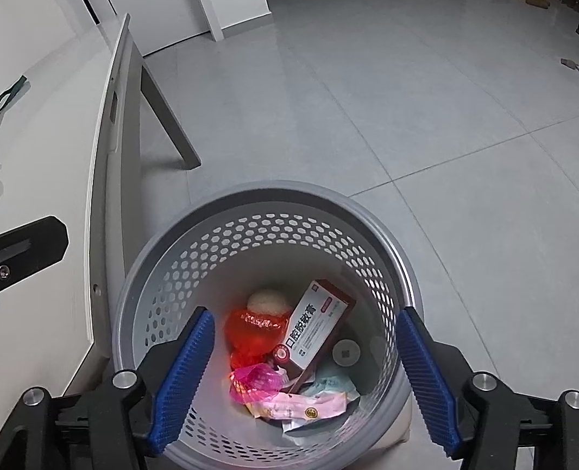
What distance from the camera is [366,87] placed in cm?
144.8

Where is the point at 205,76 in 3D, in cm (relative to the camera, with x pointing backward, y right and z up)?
(-180.4, -51.3, 95.2)

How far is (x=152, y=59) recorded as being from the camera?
7.153 ft

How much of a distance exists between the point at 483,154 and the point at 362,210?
1.146m

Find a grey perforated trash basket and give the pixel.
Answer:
(389, 268)

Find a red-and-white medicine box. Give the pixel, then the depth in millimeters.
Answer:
[316,322], 379 millimeters

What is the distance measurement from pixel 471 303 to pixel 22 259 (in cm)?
102.6

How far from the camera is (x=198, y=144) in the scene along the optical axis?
1463mm

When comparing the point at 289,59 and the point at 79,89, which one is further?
the point at 289,59

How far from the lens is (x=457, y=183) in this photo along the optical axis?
1.088 metres

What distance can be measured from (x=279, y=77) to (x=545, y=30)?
2.073 metres

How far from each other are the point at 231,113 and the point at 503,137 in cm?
125.4

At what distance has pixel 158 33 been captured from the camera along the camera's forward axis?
2.110m

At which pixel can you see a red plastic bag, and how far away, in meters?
(251,332), 0.417 meters

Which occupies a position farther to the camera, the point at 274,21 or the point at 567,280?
the point at 274,21

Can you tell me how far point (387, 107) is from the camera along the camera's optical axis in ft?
4.429

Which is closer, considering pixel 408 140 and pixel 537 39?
pixel 408 140

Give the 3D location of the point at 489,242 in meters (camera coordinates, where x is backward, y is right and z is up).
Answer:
(-0.952, 0.651, -0.023)

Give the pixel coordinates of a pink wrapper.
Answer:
(257,380)

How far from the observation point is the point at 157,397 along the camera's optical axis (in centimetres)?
7.2

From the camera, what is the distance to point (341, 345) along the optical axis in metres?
0.430
